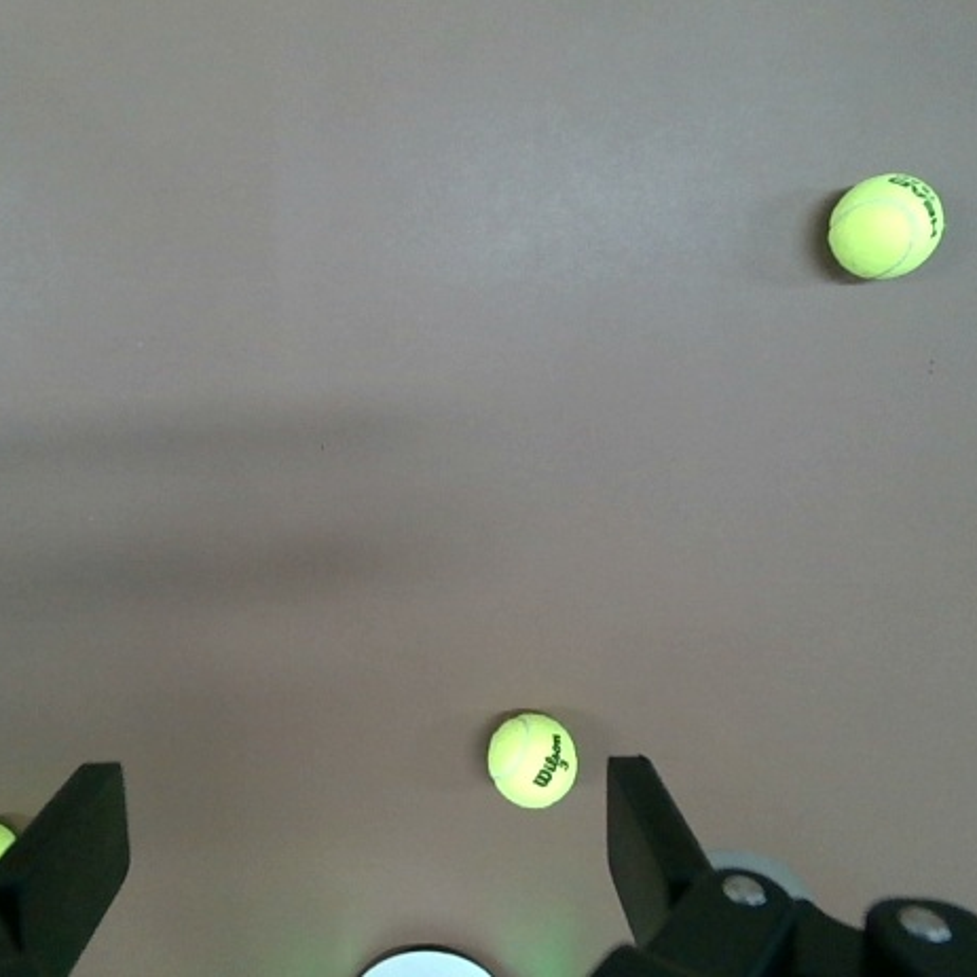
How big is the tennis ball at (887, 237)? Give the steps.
Real span ≈ 6.6 cm
Edge pixels: (887, 174), (887, 278)
Span in the image = 278 − 174 = 104 px
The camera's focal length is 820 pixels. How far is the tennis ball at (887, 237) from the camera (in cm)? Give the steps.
Depth = focal length × real span / span in the image = 820 × 6.6 / 104 = 52.0 cm
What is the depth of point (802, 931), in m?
0.101
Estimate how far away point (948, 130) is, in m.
0.556
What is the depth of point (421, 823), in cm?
68.3
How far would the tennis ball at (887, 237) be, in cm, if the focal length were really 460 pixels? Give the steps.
Depth = focal length × real span / span in the image = 460 × 6.6 / 104 = 29.2 cm
